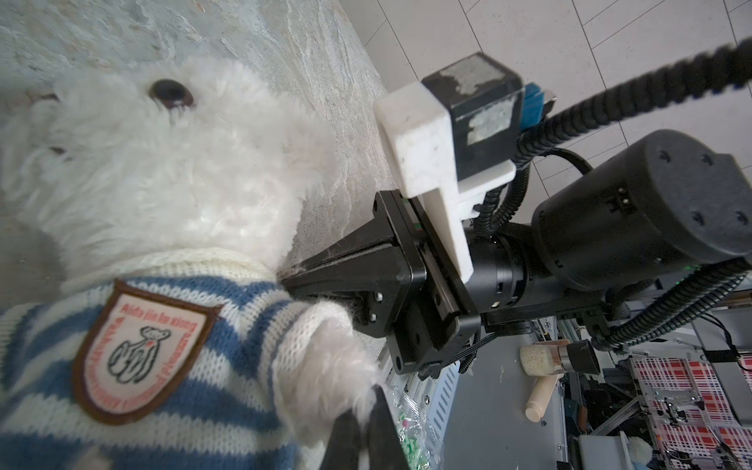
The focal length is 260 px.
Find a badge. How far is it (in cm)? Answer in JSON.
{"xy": [145, 340], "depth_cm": 8.5}
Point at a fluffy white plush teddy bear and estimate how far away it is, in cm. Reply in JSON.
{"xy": [165, 167], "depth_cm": 10.7}
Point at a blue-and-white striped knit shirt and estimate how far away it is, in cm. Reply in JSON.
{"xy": [217, 426], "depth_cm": 8.4}
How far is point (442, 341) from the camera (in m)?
0.139
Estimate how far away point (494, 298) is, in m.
0.161
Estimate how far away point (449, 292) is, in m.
0.133
